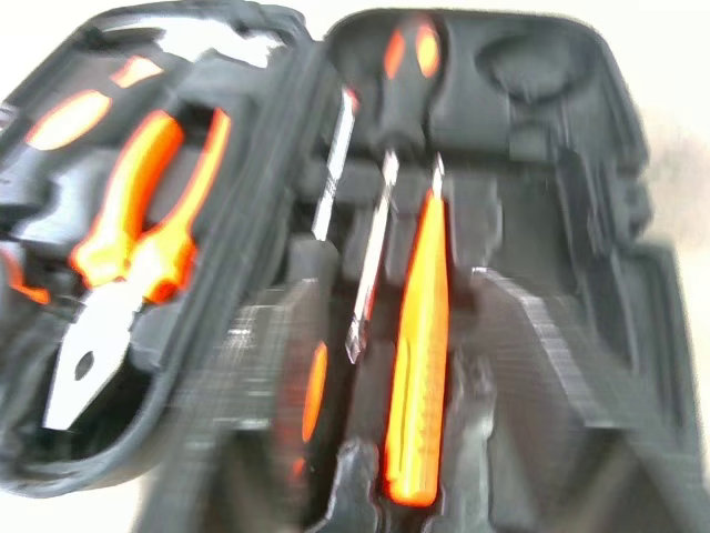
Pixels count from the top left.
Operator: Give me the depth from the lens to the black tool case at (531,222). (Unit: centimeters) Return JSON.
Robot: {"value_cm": 17.9}
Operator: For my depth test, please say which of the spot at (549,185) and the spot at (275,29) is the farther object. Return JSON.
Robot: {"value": "spot at (275,29)"}
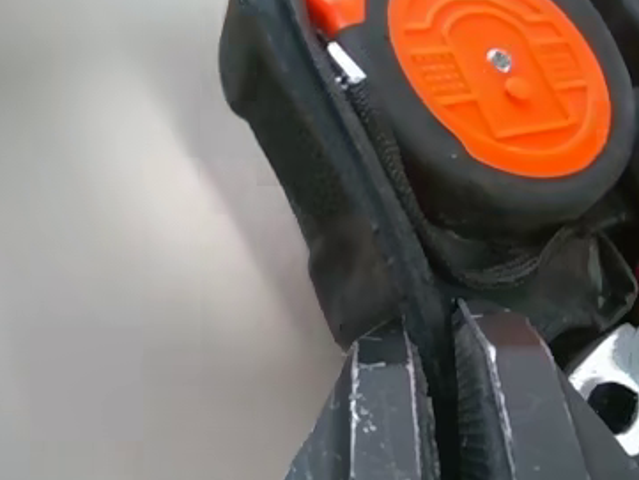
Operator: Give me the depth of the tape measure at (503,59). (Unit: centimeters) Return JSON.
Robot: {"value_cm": 11.3}
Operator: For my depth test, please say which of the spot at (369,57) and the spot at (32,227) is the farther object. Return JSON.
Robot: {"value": "spot at (32,227)"}
